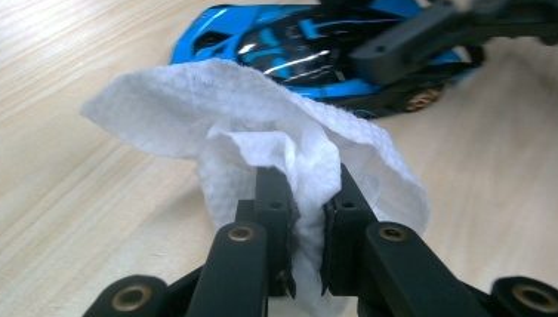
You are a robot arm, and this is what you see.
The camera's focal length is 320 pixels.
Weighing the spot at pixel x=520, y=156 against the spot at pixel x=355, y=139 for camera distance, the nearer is the spot at pixel x=355, y=139.
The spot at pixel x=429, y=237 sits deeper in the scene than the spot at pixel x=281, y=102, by 2.4 in.
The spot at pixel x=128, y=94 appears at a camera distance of 3.3 in.
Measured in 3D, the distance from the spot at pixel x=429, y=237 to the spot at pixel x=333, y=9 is 4.5 in.
